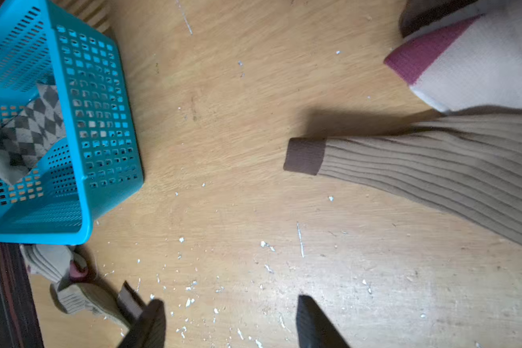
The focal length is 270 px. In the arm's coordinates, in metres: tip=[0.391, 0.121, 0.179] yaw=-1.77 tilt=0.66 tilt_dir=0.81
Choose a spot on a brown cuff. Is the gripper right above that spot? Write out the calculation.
Brown cuff: pixel (305, 153)
Spot straight below the gripper: (329, 200)
Error right in the image: about -0.013 m
Error up in the image: about 0.041 m
Image right, in the arm's axes = (cos(yaw), sin(yaw)) = (cos(-1.77), sin(-1.77)) = (-0.198, -0.980)
Image up, in the arm's axes = (-sin(yaw), cos(yaw)) = (0.980, -0.198)
Move = error right * image right + error up * image up = -0.013 * (-0.198, -0.980) + 0.041 * (0.980, -0.198) = (0.043, 0.005) m
Target = tip + move = (0.391, 0.121) + (0.043, 0.005) = (0.434, 0.126) m
Distance to move = sqrt(0.043^2 + 0.005^2) = 0.043 m
Lined up (within 0.02 m)? 0.043 >= 0.02, so no
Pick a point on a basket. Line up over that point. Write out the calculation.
Basket: pixel (34, 43)
Spot straight below the gripper: (329, 200)
Error right in the image: about -0.377 m
Error up in the image: about 0.162 m
Image right, in the arm's axes = (cos(yaw), sin(yaw)) = (cos(-1.77), sin(-1.77)) = (-0.198, -0.980)
Image up, in the arm's axes = (-sin(yaw), cos(yaw)) = (0.980, -0.198)
Move = error right * image right + error up * image up = -0.377 * (-0.198, -0.980) + 0.162 * (0.980, -0.198) = (0.233, 0.337) m
Target = tip + move = (0.391, 0.121) + (0.233, 0.337) = (0.624, 0.458) m
Distance to move = sqrt(0.233^2 + 0.337^2) = 0.410 m
Lined up already (within 0.02 m)? 0.410 >= 0.02, so no
